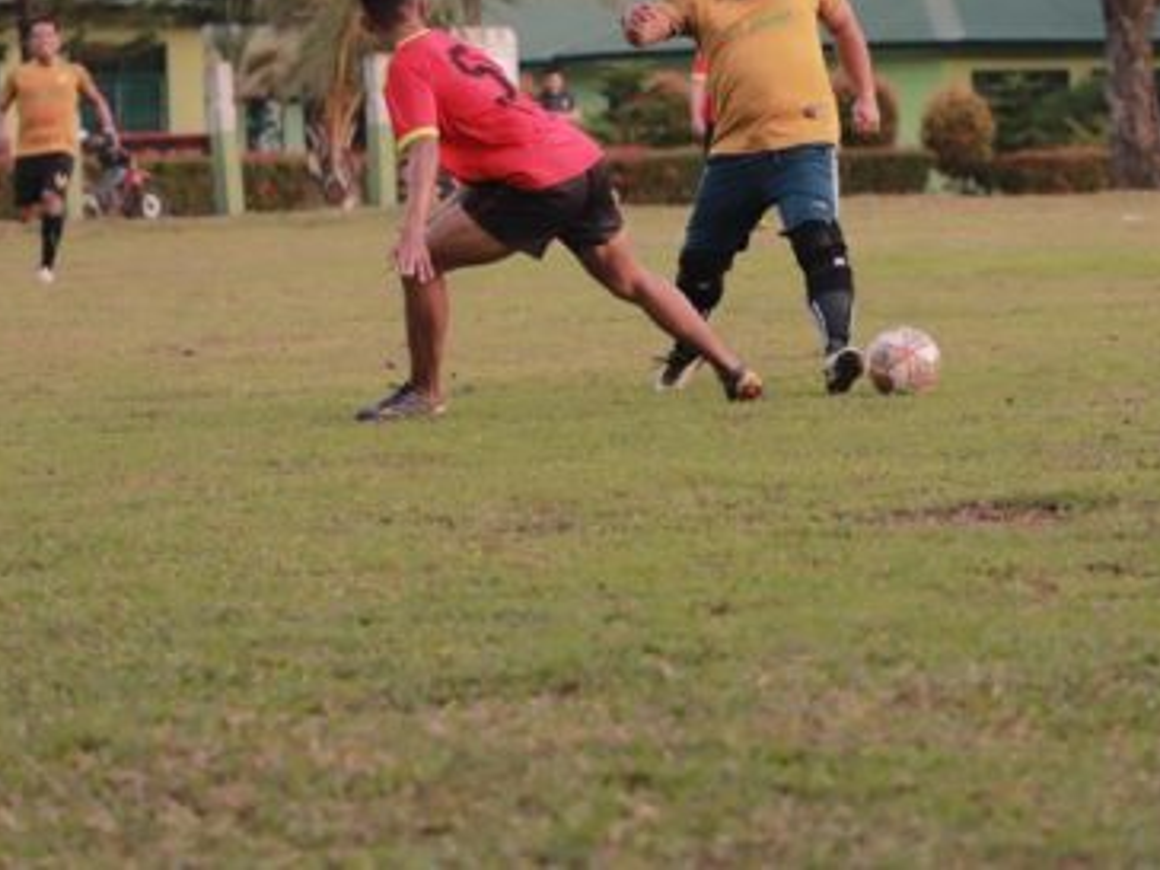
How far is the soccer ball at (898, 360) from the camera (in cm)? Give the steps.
Edge pixels: (863, 360), (942, 360)
Real span ≈ 28.7 cm
Span in the image = 942 - 863 = 79 px
Focal length ≈ 3280 px
Depth = focal length * real span / span in the image = 3280 * 28.7 / 79 = 1191.6 cm
